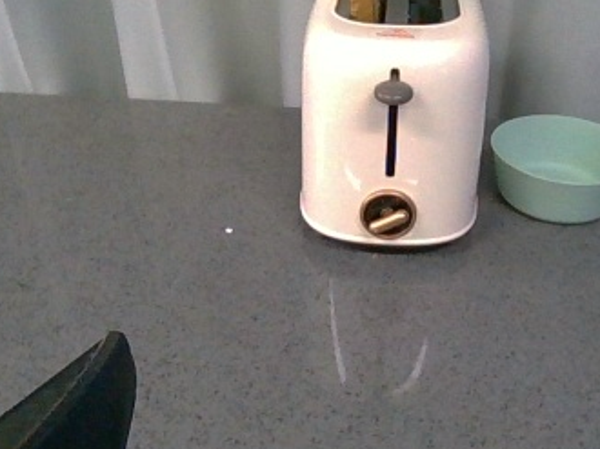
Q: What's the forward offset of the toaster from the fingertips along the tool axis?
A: ~343 mm
